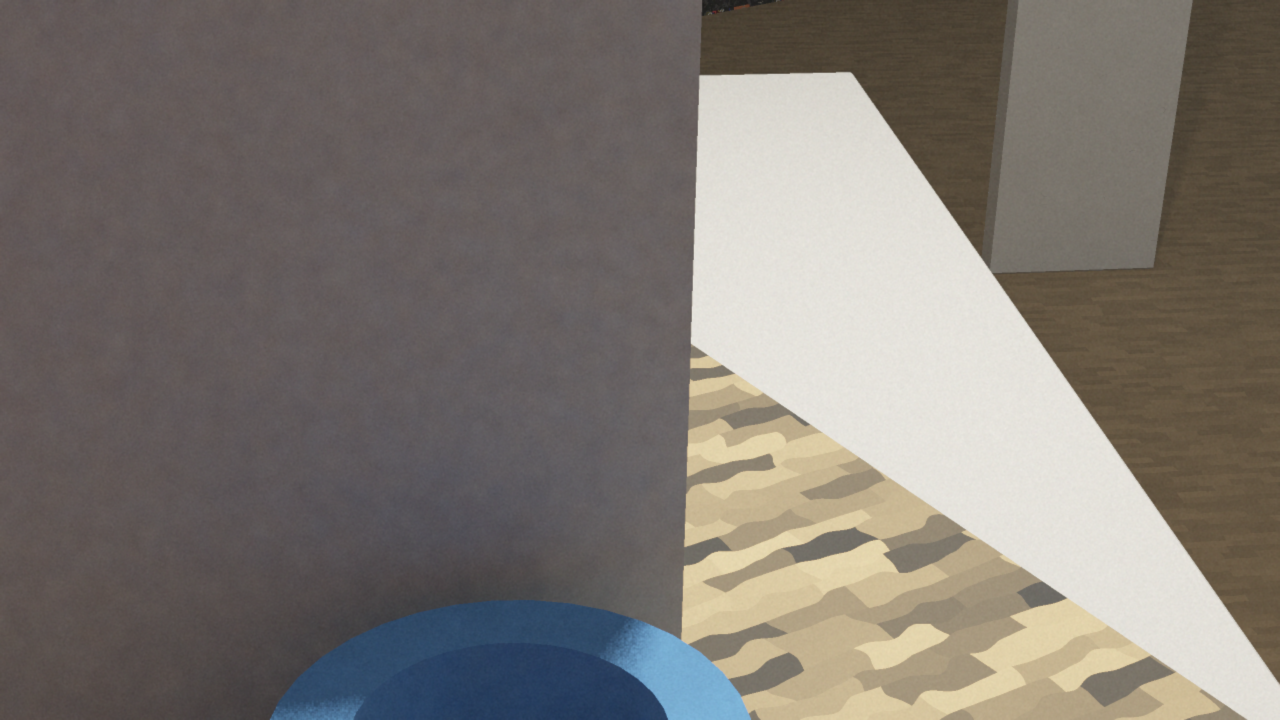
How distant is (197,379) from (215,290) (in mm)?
24

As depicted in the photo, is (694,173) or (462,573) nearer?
(694,173)

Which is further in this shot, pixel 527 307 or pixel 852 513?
pixel 852 513

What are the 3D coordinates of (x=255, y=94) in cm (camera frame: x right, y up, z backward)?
(-8.9, 6.1, -44.8)

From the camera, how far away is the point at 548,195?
0.47 meters

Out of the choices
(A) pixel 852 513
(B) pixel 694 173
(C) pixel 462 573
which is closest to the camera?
(B) pixel 694 173

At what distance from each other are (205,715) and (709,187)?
1.475 feet

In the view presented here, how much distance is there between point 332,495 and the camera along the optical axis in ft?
1.64

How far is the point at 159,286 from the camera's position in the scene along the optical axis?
464 millimetres

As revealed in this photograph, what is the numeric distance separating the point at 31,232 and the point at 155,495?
0.249 ft

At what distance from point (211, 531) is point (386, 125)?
117 mm

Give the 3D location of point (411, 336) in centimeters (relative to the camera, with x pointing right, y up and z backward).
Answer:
(-5.7, 0.6, -48.4)

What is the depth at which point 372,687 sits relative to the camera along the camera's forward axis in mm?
472

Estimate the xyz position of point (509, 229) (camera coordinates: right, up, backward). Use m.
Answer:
(-0.032, 0.032, -0.477)

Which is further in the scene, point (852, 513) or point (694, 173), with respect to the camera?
point (852, 513)

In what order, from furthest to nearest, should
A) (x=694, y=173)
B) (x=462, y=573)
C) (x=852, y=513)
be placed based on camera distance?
(x=852, y=513)
(x=462, y=573)
(x=694, y=173)

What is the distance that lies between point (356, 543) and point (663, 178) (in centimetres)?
12.5

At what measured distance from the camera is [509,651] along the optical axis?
491 mm

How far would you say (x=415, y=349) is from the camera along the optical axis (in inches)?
19.12

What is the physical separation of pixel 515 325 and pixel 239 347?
0.224 feet

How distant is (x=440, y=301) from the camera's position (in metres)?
0.48

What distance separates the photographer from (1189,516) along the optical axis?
2.06 metres

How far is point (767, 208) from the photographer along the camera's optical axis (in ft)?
2.90
